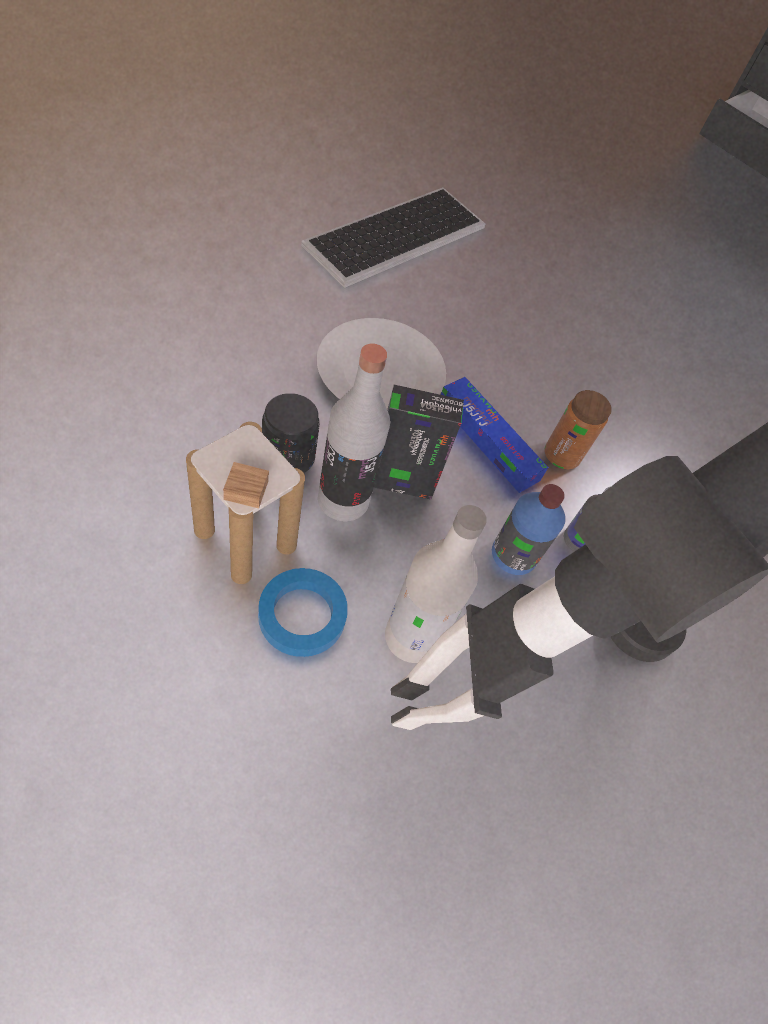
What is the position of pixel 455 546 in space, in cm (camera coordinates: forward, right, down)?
(74.2, 7.3, 3.5)

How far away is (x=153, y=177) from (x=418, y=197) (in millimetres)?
513

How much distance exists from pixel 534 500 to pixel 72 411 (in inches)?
26.74

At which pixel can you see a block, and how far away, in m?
(246, 485), 0.829 m

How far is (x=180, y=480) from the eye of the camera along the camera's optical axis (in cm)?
104.0

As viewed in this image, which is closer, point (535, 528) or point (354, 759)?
point (354, 759)

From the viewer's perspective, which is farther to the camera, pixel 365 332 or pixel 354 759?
pixel 365 332

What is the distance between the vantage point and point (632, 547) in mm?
436

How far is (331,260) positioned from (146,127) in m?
0.520

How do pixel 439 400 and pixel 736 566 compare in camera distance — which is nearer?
pixel 736 566

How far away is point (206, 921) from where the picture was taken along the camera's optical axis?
29.95 inches

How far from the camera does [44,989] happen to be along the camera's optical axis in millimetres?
709

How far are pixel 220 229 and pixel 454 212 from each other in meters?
0.461

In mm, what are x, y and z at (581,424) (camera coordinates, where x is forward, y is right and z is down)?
(1073, 291, -129)

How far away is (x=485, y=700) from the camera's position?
0.561 metres

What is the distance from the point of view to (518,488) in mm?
1120

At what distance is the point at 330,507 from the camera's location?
1.027 m

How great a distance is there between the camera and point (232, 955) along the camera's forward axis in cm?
74.9
